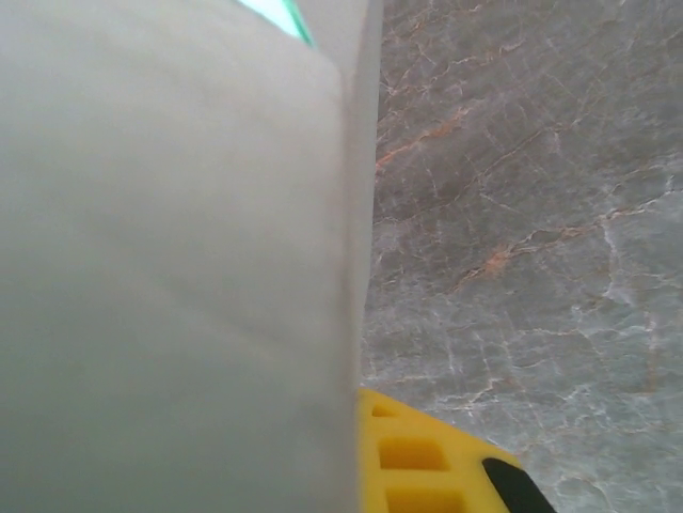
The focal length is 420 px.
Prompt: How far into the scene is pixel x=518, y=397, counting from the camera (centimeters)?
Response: 24.2 cm, roughly.

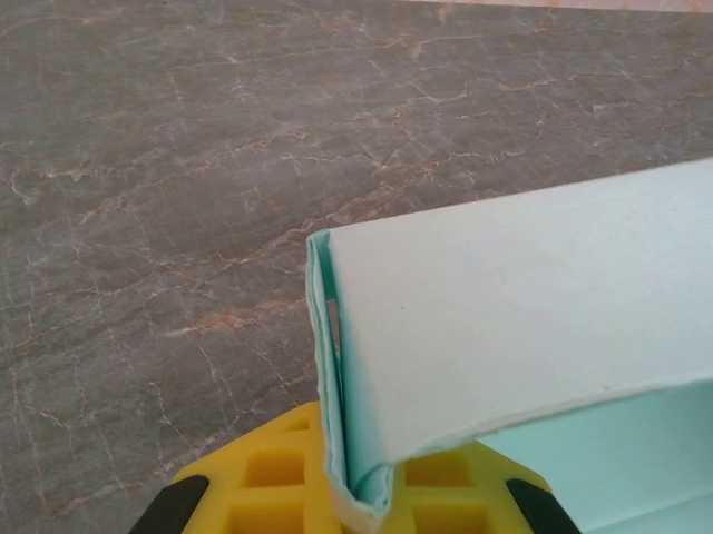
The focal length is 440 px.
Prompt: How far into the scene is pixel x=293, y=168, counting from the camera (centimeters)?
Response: 25.1 cm, roughly.

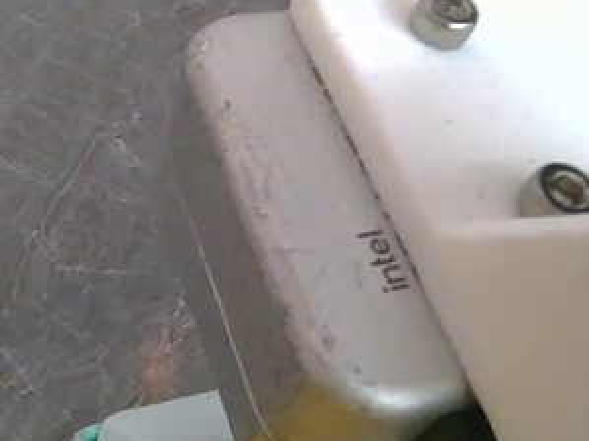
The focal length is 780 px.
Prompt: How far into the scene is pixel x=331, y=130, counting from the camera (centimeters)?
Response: 6.8 cm, roughly.

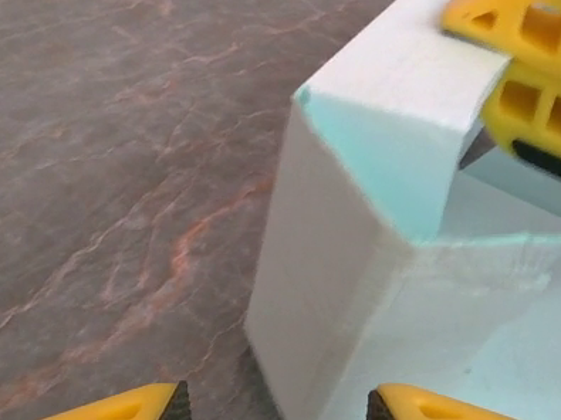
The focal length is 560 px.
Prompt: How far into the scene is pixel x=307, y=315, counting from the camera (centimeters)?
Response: 14.0 cm, roughly.

